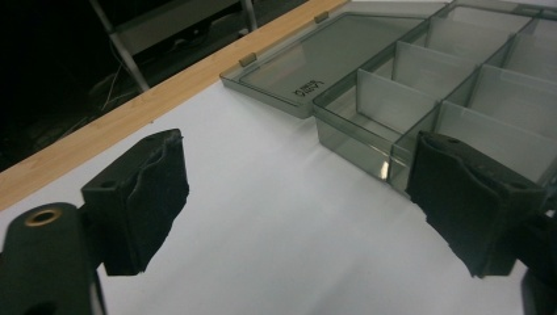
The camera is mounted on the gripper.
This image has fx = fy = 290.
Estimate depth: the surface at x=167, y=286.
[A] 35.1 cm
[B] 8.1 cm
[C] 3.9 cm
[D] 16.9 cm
D
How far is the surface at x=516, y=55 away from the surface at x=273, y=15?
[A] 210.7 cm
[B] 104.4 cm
A
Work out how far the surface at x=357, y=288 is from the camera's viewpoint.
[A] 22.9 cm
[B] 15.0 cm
B
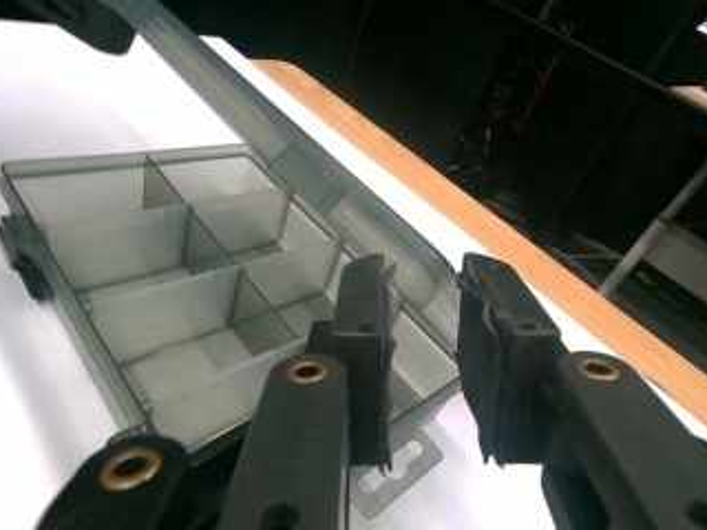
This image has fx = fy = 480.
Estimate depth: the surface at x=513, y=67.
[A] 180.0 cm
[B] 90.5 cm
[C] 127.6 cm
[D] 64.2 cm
A
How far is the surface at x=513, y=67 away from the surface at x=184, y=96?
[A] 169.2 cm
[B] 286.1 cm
A
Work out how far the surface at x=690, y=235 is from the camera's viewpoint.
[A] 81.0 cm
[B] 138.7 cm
B
